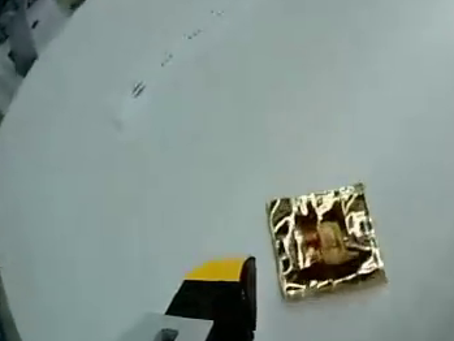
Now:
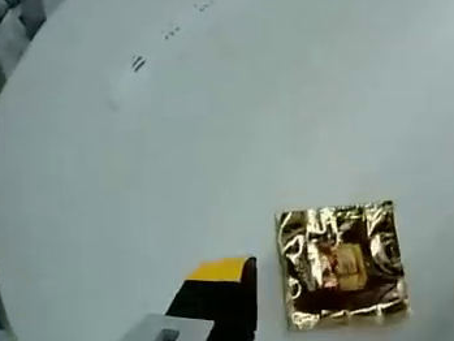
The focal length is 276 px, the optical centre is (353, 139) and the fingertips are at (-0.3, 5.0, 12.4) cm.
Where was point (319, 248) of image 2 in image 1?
[303, 228]
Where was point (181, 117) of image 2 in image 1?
[181, 132]
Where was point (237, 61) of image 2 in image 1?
[227, 80]
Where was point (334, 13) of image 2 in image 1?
[311, 28]
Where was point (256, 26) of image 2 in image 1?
[243, 48]
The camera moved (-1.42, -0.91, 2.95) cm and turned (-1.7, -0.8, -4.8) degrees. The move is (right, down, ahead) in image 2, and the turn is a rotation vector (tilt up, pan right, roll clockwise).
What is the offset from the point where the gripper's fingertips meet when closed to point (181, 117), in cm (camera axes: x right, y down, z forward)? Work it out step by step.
In image 1: (181, 132)
Lens distortion: too large to triangulate
Depth ≈ 16.2 cm
Right of the camera ≈ -11.8 cm
Down from the camera ≈ -1.5 cm
Offset = (right, down, depth) - fingertips = (-11.8, -1.5, 16.2) - (-0.3, 5.0, 12.4) = (-11.5, -6.5, 3.8) cm
Between the fingers? no
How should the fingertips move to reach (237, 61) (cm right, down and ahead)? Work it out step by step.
In image 1: (227, 80)
Lens distortion: too large to triangulate
Depth ≈ 18.0 cm
Right of the camera ≈ -8.4 cm
Down from the camera ≈ -5.6 cm
Offset = (right, down, depth) - fingertips = (-8.4, -5.6, 18.0) - (-0.3, 5.0, 12.4) = (-8.1, -10.6, 5.6) cm
Between the fingers? no
